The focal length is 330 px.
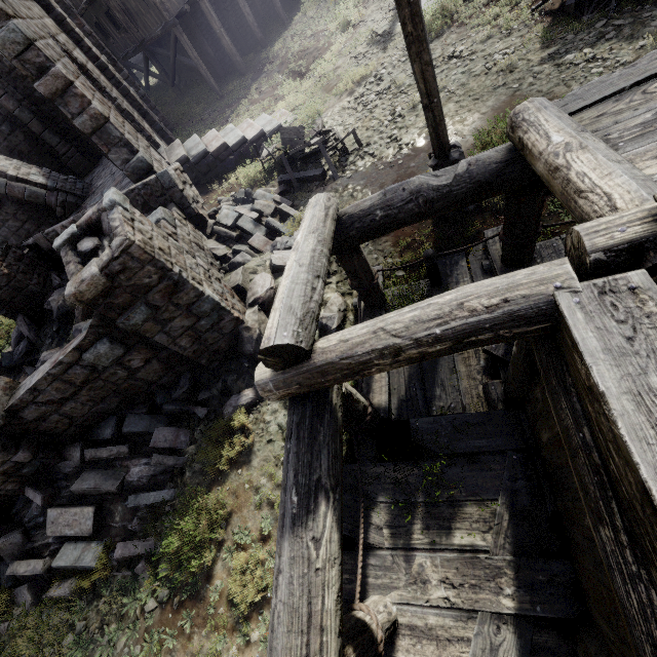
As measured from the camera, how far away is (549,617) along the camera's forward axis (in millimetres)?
3176

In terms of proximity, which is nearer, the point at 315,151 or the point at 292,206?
the point at 292,206

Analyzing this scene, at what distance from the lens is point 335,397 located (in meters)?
3.09

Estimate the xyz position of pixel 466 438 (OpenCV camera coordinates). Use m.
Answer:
(1.81, 1.44, 4.30)

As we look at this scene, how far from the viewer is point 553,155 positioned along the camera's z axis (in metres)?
2.49

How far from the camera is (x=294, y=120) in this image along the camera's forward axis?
13203mm

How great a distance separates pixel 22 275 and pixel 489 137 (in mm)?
12313

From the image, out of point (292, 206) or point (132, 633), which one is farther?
point (292, 206)

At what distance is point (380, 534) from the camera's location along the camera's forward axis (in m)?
4.24

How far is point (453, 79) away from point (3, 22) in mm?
11221

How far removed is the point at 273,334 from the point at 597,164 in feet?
8.02

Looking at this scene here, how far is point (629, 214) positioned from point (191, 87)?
96.5 feet

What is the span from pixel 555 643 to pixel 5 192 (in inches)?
858

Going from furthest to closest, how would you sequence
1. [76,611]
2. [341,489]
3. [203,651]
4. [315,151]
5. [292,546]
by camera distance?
[315,151]
[76,611]
[203,651]
[341,489]
[292,546]

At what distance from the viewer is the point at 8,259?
8859 mm

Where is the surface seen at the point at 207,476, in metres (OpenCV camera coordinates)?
(-2.21, 2.72, 6.02)

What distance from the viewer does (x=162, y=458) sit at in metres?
6.34

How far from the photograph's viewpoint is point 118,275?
4.89m

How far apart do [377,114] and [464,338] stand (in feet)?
35.3

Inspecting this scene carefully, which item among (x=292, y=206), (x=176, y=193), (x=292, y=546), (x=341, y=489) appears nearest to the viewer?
(x=292, y=546)

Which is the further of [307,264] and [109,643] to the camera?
[109,643]

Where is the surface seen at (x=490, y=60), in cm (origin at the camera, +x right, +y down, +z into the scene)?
(440, -730, 893)

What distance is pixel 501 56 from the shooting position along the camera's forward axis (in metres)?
8.69
